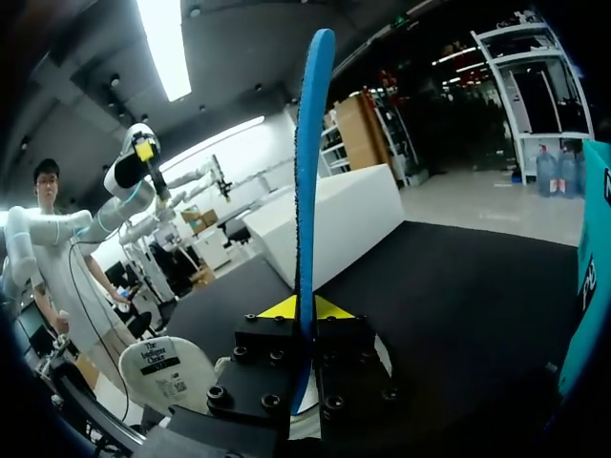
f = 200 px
Q1. Which is nearest the camera out of point x=390, y=202 and point x=211, y=131? Answer in a sentence.
A1. Point x=390, y=202 is the nearer one.

Q2. What distance separates point x=467, y=269 from the camera? Answer in a sentence.
A2. It's 0.7 feet away.

Q3. Distance from point x=196, y=167 to point x=463, y=211? Answer in a sentence.
A3. The distance is about 8.1 feet.

Q4. Depth reading at point x=196, y=167? Tell me briefly.
A4. 4.5 feet.

Q5. whether point x=463, y=211 is farther from the viewer than point x=205, y=247
A5. no

Q6. How far is point x=157, y=247 from where the picture was taken? Answer in a sentence.
A6. Its depth is about 10.6 feet.

Q7. Point x=205, y=247 from point x=390, y=202, distance? Answer in a sentence.
A7. My estimate is 11.8 feet.

